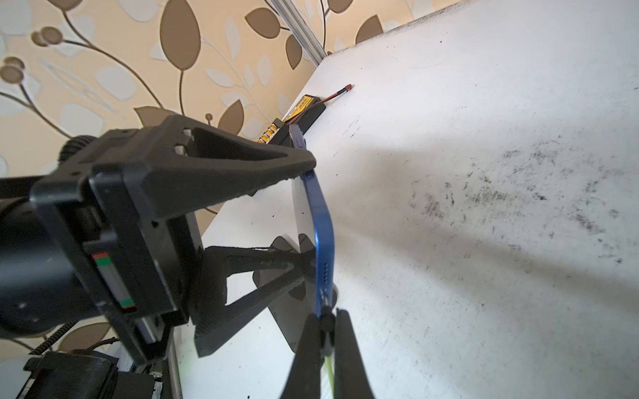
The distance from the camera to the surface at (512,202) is 19.6 centimeters.
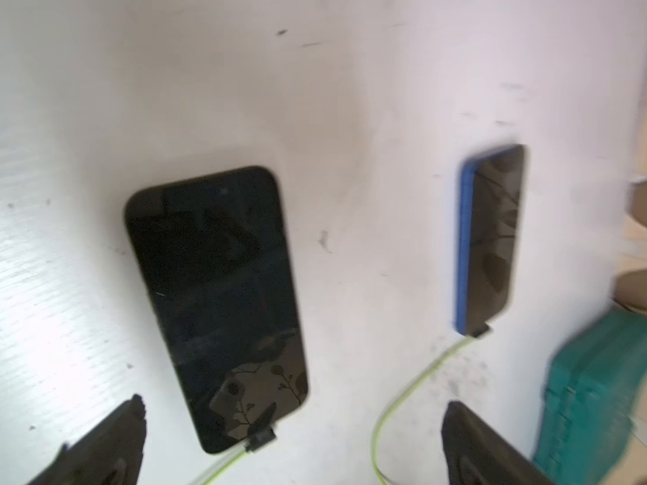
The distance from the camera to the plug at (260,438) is 18.2 centimeters.
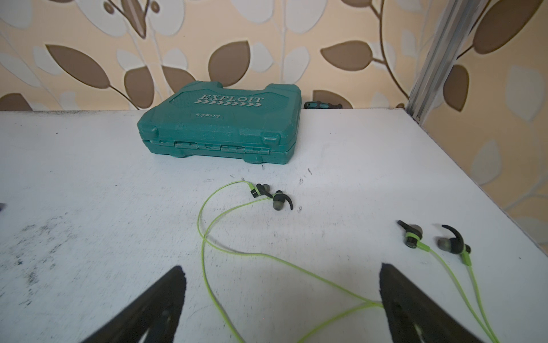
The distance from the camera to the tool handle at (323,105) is 44.8 centimeters.
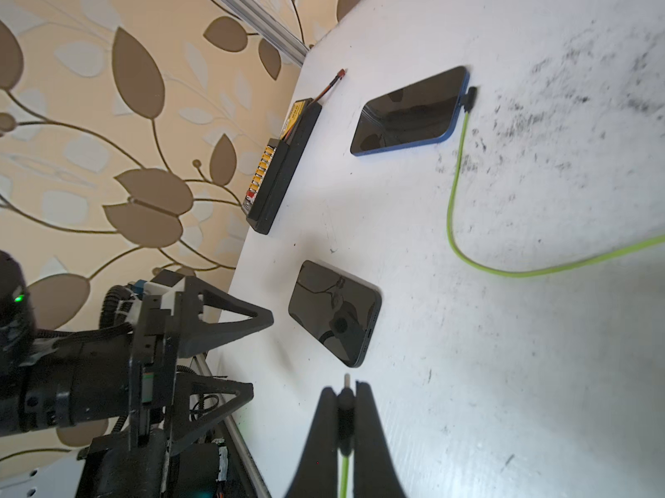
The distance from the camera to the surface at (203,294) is 26.2 centimeters.
